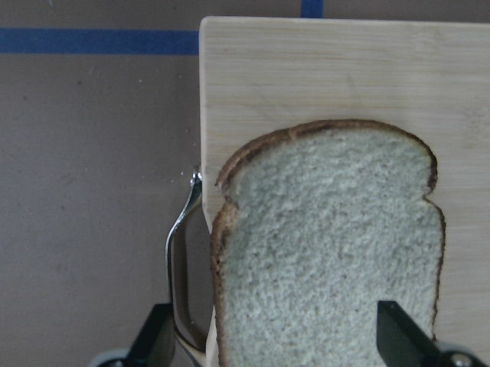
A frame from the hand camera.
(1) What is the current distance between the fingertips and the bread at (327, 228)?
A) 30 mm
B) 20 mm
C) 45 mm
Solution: C) 45 mm
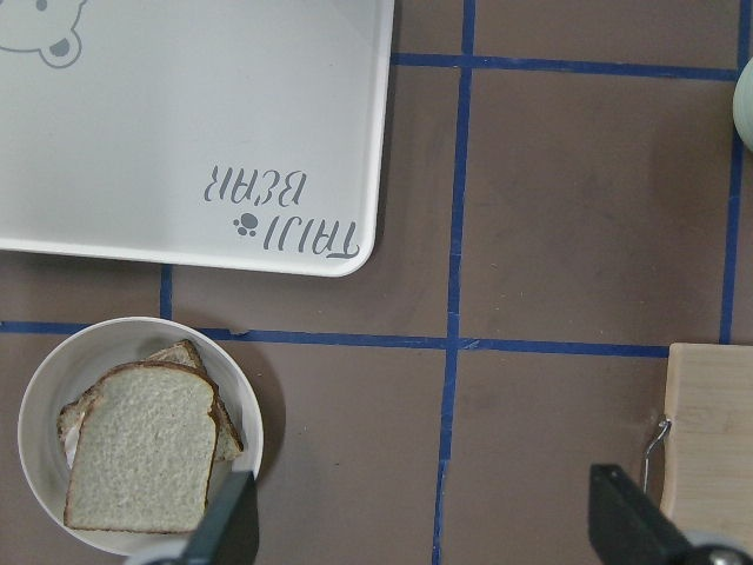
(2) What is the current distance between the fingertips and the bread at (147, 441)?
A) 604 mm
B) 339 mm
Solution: B) 339 mm
